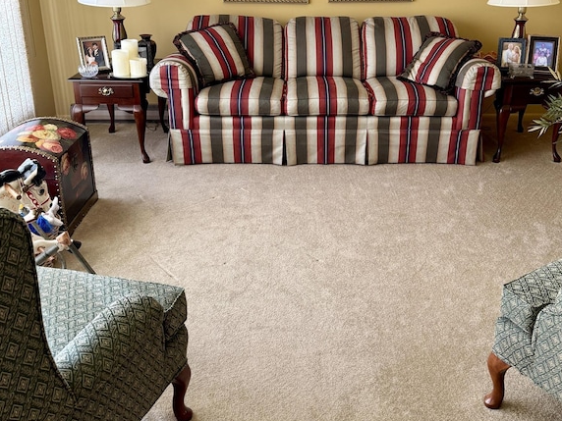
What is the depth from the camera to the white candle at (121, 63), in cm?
408.6
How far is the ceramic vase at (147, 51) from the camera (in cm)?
434.8
